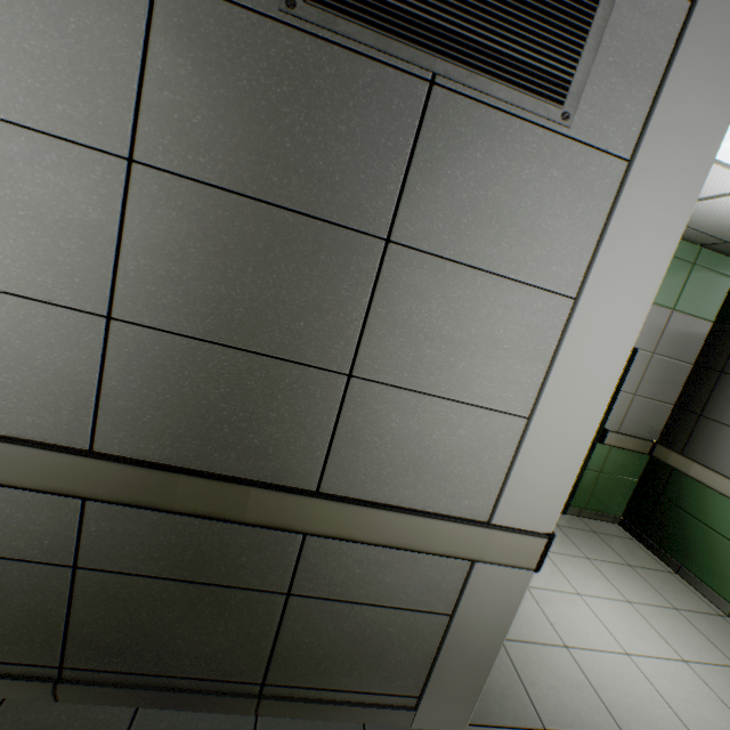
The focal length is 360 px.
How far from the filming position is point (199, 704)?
158cm

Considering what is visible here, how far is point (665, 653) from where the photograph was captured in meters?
2.69

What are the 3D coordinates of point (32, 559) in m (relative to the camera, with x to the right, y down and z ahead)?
(-1.24, 0.72, 1.36)

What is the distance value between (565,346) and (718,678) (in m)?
3.13

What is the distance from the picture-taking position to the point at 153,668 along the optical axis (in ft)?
5.04

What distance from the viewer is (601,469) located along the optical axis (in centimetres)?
436

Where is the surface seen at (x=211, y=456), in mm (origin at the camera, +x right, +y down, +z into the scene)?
(-564, 338, 1343)

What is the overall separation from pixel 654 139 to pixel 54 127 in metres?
1.88

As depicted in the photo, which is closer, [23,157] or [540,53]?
[23,157]

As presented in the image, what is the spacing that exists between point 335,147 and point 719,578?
4971mm

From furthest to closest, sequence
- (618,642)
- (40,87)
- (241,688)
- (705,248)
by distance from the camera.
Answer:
(705,248)
(618,642)
(241,688)
(40,87)

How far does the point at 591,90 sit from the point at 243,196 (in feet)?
3.89

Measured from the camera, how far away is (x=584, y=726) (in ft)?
6.56

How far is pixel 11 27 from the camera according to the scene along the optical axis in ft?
3.24

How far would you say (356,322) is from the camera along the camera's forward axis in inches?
50.7

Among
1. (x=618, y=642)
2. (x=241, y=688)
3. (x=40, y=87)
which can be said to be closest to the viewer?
(x=40, y=87)

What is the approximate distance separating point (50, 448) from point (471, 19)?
1.91 meters

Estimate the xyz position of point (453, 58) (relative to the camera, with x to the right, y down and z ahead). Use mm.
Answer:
(272, -941, 1122)

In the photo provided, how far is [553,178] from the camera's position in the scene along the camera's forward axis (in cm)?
125

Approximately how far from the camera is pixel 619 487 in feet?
14.6

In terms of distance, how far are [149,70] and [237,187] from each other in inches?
14.8

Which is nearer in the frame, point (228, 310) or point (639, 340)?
point (228, 310)

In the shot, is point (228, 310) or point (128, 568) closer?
point (228, 310)
